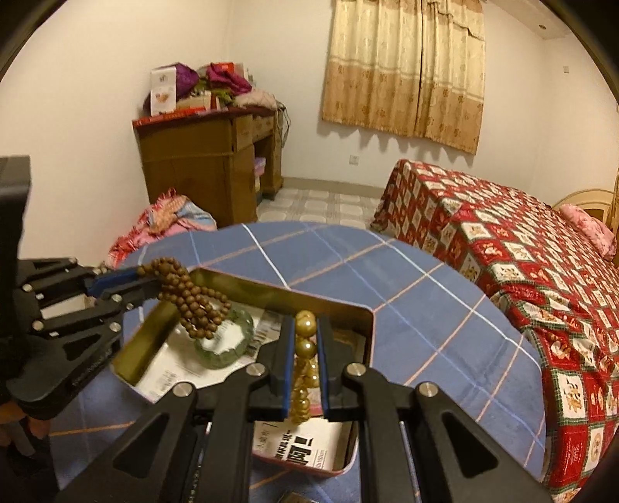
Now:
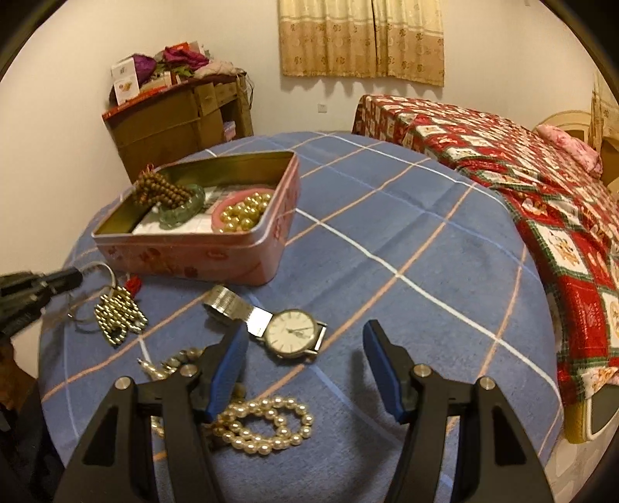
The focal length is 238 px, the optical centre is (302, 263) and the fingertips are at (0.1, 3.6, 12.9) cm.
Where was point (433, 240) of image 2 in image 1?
[478, 423]
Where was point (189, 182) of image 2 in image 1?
[227, 288]
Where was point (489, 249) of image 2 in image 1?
[516, 428]
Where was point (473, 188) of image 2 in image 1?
[520, 348]
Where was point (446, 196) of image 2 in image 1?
[495, 363]
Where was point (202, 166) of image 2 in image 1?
[251, 280]
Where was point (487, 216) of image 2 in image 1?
[525, 388]
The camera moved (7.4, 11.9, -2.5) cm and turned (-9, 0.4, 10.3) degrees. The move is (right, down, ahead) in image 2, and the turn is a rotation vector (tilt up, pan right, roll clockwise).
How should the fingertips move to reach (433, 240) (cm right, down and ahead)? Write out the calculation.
Same point in image 1: (478, 423)
Lens distortion: too large to triangulate
Depth by eye ≈ 18.5 cm
Right of the camera ≈ 11.6 cm
Down from the camera ≈ -2.1 cm
From the fingertips = (right, down, depth) - fingertips = (11.6, -2.1, 18.5) - (0.1, 3.6, 12.9) = (11.5, -5.7, 5.6) cm
Would the fingertips close on that exact spot? no
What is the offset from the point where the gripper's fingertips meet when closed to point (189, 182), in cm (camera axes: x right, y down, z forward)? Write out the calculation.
Same point in image 1: (227, 288)
Lens distortion: too large to triangulate
Depth by eye ≈ 28.7 cm
Right of the camera ≈ -15.5 cm
Down from the camera ≈ -11.2 cm
From the fingertips = (right, down, depth) - fingertips = (-15.5, -11.2, 28.7) - (0.1, 3.6, 12.9) = (-15.6, -14.8, 15.8) cm
Would the fingertips close on that exact spot? no
